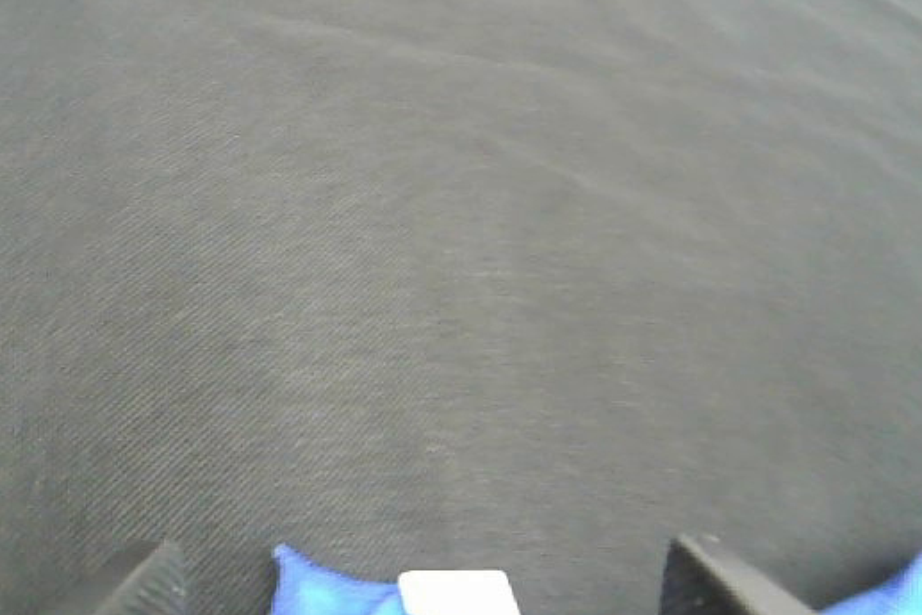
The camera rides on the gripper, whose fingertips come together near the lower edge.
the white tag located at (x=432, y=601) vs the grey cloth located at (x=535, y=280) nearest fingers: white tag
